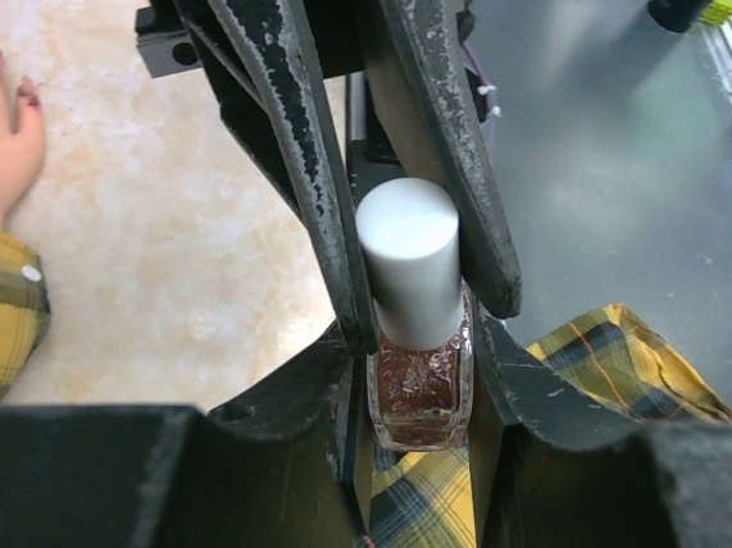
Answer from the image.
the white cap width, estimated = 1.4 centimetres.
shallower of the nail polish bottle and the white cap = The white cap.
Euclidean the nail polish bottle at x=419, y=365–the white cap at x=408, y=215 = 3.6 centimetres.
